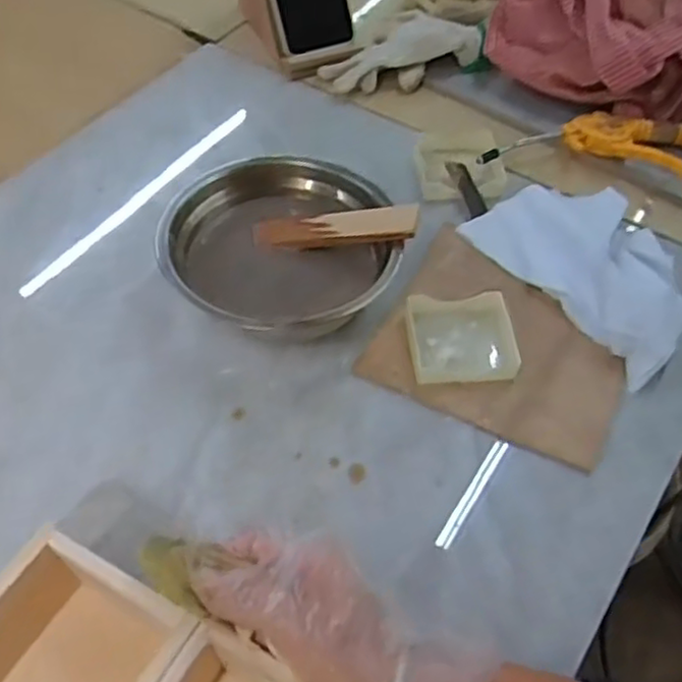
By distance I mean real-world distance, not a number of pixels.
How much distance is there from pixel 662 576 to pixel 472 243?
0.838 meters

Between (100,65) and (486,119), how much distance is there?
39.9 cm

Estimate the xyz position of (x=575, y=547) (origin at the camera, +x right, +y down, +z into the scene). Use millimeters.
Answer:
(151, 133, 443)

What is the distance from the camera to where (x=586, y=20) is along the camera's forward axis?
2.307 ft

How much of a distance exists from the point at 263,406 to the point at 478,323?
17.5 cm

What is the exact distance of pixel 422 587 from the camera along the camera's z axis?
0.418 m

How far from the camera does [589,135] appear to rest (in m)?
0.661

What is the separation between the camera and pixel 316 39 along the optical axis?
753 mm

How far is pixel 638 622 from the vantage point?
1124mm

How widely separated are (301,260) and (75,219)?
0.765 ft

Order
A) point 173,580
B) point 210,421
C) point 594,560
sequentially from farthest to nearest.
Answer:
point 210,421 > point 594,560 > point 173,580

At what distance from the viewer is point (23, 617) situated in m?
0.379

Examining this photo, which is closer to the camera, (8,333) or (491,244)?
(8,333)

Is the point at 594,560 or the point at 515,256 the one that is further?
the point at 515,256

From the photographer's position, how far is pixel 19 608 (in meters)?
0.380

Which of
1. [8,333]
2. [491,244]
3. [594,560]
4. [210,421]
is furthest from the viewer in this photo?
[491,244]

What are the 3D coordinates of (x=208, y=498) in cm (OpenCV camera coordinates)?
(-8.7, 10.3, 45.4)

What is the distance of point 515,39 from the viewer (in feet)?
2.408

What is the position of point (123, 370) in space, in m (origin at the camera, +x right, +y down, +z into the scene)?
(-0.161, 0.022, 0.524)

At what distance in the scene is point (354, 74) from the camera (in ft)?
2.404

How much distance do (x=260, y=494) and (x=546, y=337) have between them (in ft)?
0.792

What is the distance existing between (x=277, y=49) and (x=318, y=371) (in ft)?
1.312

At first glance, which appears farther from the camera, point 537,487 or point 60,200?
point 60,200
